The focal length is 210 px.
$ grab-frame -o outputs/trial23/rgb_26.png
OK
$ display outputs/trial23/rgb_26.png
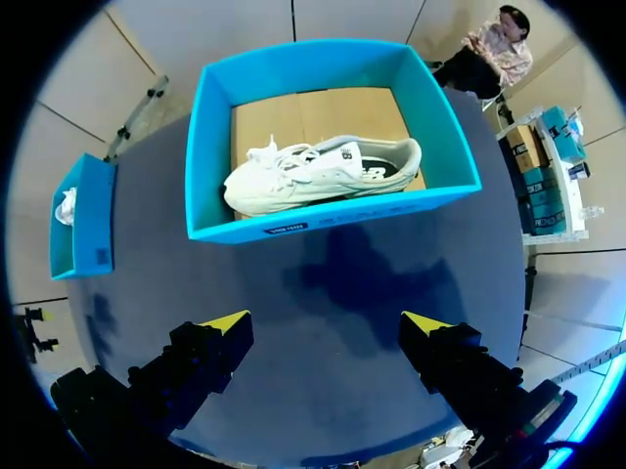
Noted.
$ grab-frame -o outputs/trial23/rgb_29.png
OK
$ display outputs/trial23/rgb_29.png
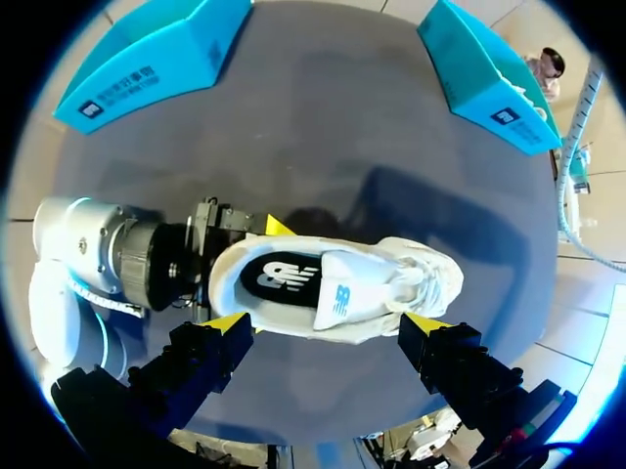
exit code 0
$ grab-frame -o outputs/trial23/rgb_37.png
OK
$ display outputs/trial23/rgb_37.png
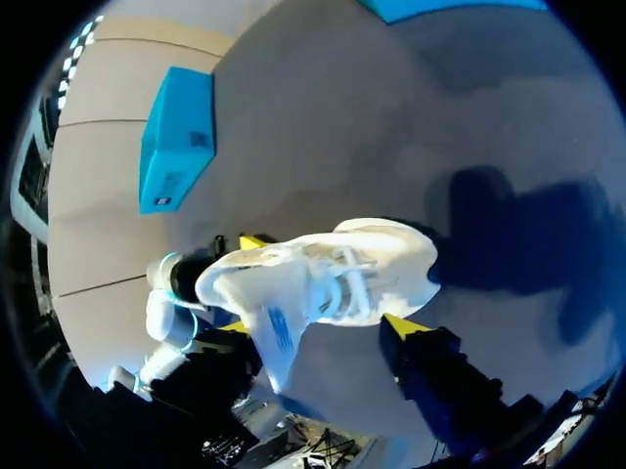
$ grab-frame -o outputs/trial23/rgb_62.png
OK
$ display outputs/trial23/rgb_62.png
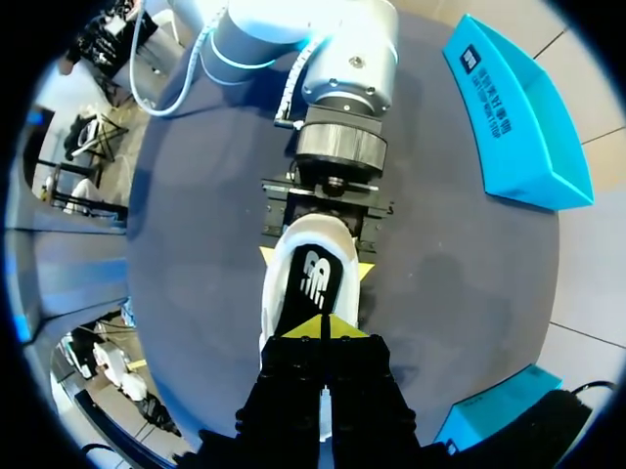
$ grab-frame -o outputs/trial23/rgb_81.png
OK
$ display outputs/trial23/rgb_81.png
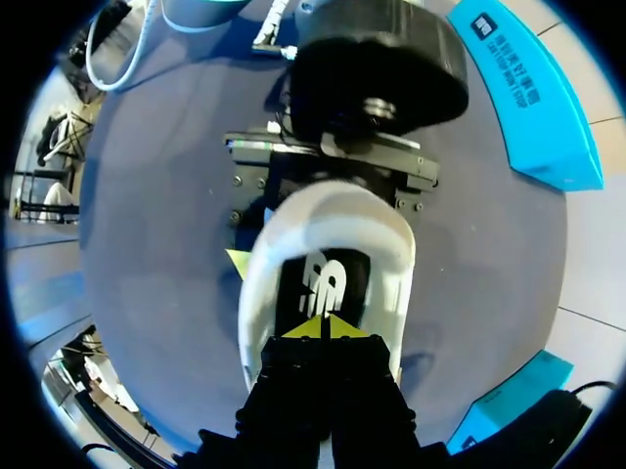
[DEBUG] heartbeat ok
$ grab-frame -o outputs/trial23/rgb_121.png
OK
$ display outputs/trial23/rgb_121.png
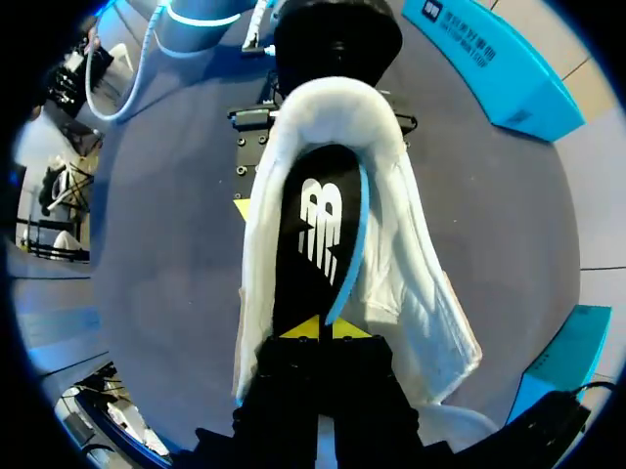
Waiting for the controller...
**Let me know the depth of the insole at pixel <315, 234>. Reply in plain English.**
From where the picture was taken, the insole at pixel <315, 234> is about 100 mm away.

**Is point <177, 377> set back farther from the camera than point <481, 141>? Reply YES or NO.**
NO

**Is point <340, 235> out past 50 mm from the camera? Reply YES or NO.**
YES

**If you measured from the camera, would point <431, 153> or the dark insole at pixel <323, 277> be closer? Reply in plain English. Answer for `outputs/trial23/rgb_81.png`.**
Of point <431, 153> and the dark insole at pixel <323, 277>, the lower depth value goes to the dark insole at pixel <323, 277>.

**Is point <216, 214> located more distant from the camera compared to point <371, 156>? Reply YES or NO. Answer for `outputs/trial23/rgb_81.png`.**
YES

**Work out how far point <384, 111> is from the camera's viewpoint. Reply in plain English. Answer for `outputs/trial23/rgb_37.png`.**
The depth of point <384, 111> is 184 mm.

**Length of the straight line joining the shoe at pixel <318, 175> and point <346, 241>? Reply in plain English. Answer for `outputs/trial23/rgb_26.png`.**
Taking depth into account, the shoe at pixel <318, 175> and point <346, 241> are 139 mm apart.

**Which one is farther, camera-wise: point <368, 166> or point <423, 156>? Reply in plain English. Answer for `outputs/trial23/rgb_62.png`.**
Between point <368, 166> and point <423, 156>, the more distant from the lens is point <423, 156>.

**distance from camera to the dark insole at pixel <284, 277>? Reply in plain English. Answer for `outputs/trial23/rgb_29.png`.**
The dark insole at pixel <284, 277> is at a depth of 203 mm.

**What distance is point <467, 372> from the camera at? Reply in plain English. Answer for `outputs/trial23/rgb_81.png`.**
The z-distance from the camera to point <467, 372> is 204 mm.

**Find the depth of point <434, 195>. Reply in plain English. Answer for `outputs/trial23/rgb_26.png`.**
Along the camera's viewing axis, point <434, 195> is 210 mm out.

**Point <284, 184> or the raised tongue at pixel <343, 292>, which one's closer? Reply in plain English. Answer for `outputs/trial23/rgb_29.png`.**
Between point <284, 184> and the raised tongue at pixel <343, 292>, the nearer to the camera turns out to be the raised tongue at pixel <343, 292>.

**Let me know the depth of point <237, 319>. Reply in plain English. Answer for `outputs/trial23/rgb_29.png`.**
The camera is separated from point <237, 319> by 96 mm.

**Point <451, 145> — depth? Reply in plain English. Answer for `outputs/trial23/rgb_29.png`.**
Point <451, 145> sits 278 mm from the camera.

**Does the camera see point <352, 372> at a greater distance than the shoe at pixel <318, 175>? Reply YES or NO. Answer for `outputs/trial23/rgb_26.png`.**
YES

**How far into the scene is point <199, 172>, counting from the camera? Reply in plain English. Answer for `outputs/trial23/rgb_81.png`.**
Relative to the camera, point <199, 172> sits at a depth of 154 mm.

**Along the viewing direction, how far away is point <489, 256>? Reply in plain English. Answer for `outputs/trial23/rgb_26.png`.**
The scene depth at point <489, 256> is 352 mm.

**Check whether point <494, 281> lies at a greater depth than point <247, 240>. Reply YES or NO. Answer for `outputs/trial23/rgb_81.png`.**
YES

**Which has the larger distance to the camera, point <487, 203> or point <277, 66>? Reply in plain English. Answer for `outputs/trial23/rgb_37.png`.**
From the camera's viewpoint, the farther of point <487, 203> and point <277, 66> is point <277, 66>.

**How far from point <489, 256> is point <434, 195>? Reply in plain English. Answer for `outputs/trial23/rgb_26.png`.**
The Euclidean distance from point <434, 195> to point <489, 256> measures 291 mm.

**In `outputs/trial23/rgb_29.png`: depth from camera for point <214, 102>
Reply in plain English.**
Point <214, 102> appears at a camera distance of 214 mm.

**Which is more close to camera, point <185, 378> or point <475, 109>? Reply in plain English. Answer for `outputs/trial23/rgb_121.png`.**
From the camera's viewpoint, the closer of point <185, 378> and point <475, 109> is point <185, 378>.

